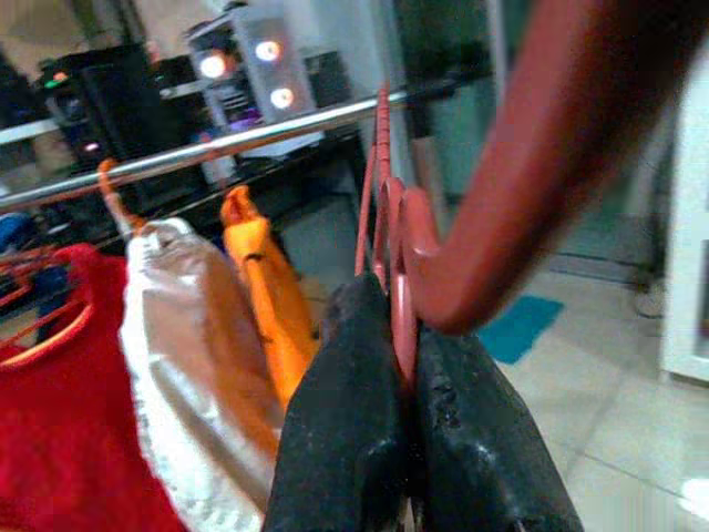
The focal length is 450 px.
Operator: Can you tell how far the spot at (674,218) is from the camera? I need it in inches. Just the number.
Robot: 35.6
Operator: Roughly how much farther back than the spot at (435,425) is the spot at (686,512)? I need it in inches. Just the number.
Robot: 31.0
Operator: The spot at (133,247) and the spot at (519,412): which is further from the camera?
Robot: spot at (133,247)
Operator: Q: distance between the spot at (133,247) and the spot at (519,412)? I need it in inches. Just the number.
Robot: 18.9
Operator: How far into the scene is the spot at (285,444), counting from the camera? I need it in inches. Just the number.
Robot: 2.4
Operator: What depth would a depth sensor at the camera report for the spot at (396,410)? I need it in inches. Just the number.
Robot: 2.4
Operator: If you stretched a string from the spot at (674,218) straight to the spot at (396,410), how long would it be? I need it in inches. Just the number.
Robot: 42.3
